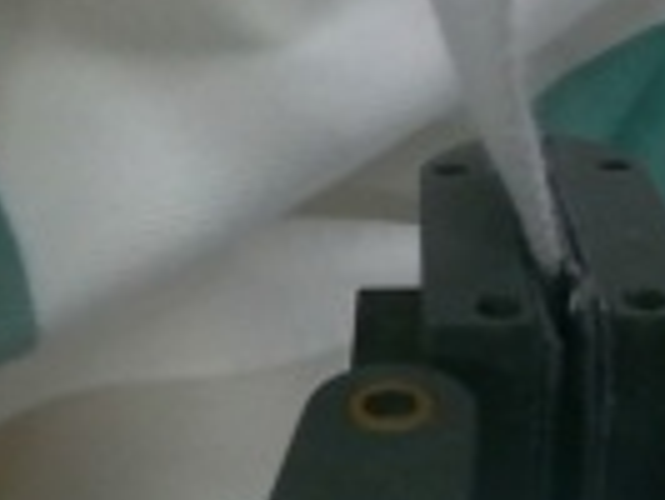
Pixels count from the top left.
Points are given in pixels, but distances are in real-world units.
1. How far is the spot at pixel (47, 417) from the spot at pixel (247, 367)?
2.9cm
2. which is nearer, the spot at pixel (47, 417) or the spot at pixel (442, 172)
The spot at pixel (442, 172)
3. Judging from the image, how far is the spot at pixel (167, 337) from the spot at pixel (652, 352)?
9.4cm
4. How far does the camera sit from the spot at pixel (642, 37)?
16.7cm
